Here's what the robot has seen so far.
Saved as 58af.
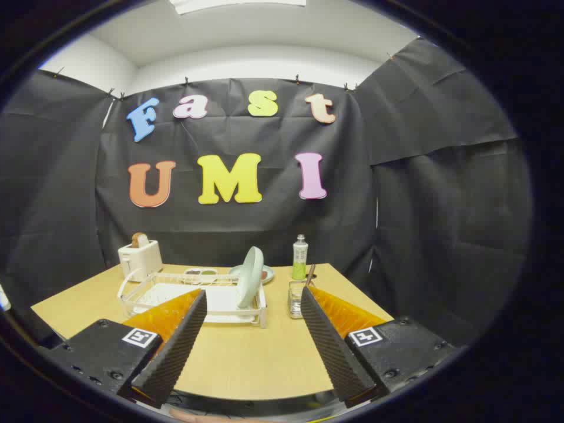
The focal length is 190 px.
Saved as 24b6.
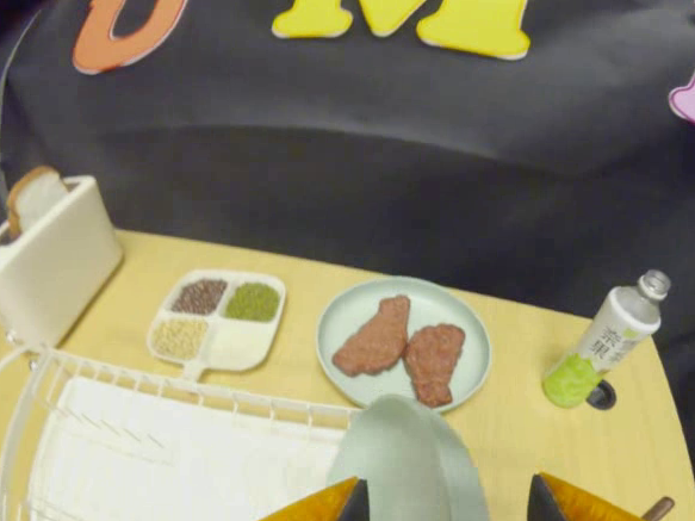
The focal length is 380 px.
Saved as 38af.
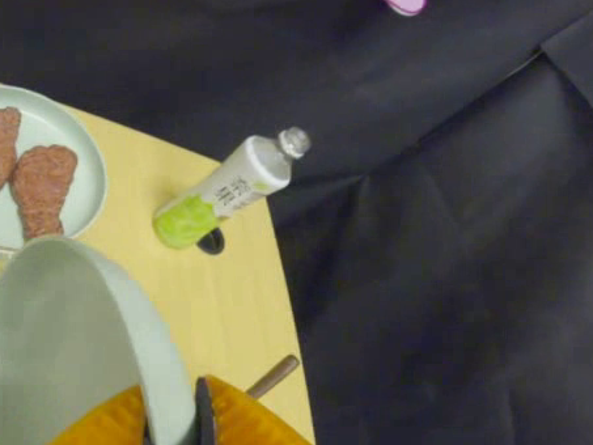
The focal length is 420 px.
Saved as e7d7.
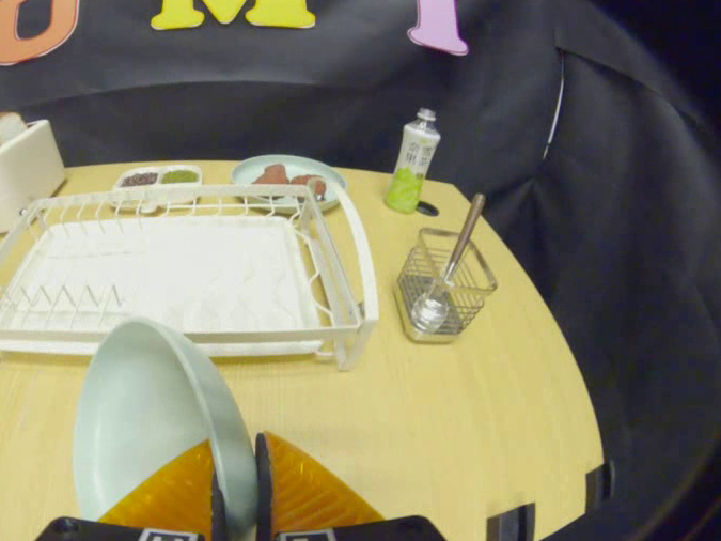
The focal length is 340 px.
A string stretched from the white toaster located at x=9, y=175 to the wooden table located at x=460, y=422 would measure 69 centimeters.
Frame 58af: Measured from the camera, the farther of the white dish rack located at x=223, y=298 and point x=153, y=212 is point x=153, y=212.
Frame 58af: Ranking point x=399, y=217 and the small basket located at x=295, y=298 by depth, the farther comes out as point x=399, y=217.
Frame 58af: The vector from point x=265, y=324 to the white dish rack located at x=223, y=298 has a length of 20 centimeters.
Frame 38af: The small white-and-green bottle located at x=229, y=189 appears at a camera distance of 41 centimeters.
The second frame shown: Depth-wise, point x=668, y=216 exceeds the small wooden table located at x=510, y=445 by 12 centimeters.
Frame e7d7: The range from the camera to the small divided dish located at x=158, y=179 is 55 centimeters.
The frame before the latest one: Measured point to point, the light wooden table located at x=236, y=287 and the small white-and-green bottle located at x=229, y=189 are 20 centimeters apart.
